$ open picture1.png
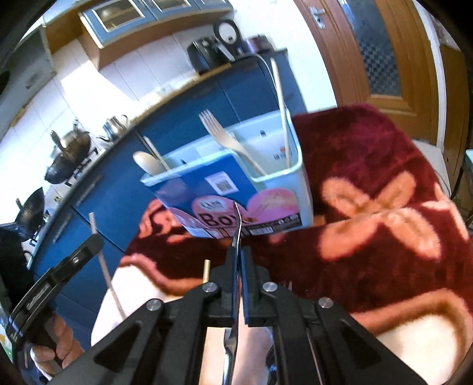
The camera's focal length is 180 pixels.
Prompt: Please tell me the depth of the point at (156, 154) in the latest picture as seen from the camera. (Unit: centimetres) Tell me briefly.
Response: Roughly 23.7 centimeters.

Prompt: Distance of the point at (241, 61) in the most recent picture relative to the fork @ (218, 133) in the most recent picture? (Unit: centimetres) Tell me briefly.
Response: Approximately 94.0 centimeters.

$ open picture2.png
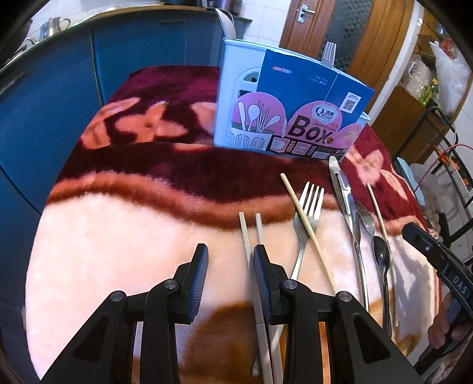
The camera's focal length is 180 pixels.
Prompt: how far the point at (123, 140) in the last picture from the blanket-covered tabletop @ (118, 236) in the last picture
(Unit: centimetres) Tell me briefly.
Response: roughly 14.1 centimeters

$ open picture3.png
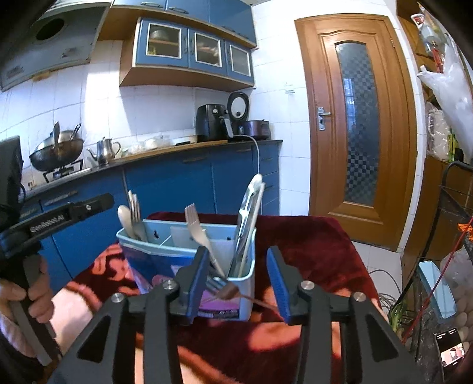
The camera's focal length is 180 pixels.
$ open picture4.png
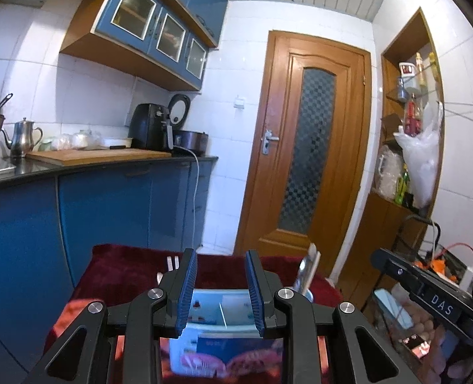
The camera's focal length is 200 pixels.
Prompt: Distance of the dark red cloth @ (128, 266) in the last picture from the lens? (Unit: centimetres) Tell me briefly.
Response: Maybe 38.0 centimeters.

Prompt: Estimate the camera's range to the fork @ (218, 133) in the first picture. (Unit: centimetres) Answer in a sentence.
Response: I'd estimate 18.1 centimeters.

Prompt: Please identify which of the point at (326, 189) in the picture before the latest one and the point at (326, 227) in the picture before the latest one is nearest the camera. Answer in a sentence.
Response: The closer one is the point at (326, 227) in the picture before the latest one.

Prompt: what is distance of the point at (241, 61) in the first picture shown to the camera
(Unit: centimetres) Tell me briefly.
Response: 77.6 centimeters.

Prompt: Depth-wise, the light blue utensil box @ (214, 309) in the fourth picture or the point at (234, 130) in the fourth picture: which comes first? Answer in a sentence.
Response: The light blue utensil box @ (214, 309) in the fourth picture is closer to the camera.

